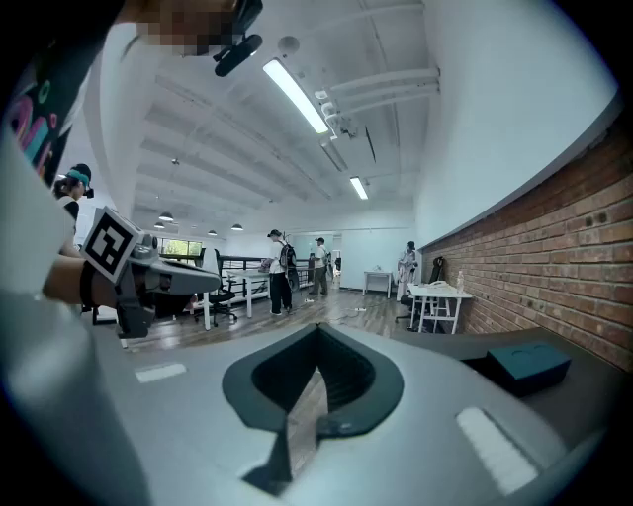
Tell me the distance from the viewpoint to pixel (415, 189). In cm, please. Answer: Pixel (415, 189) sits about 336.0 cm away.
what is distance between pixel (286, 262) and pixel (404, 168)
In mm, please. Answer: Best guess: 3124 mm.
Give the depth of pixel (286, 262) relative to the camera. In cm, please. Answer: The camera is 248.7 cm from pixel (286, 262).
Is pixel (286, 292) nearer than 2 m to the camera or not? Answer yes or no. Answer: no
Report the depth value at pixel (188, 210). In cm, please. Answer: Somewhere near 459.1 cm.
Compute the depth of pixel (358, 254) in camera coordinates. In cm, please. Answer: Maybe 455.0 cm.
